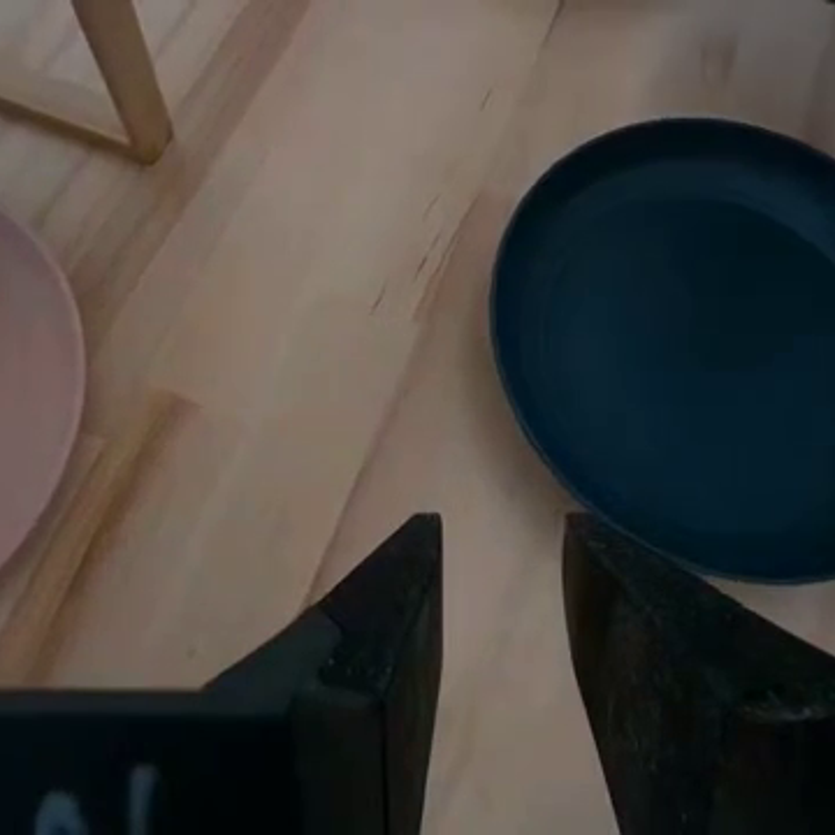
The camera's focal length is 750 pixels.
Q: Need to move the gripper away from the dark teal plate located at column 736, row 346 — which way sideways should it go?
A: Left
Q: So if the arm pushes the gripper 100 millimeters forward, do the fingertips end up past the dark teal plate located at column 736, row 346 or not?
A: No
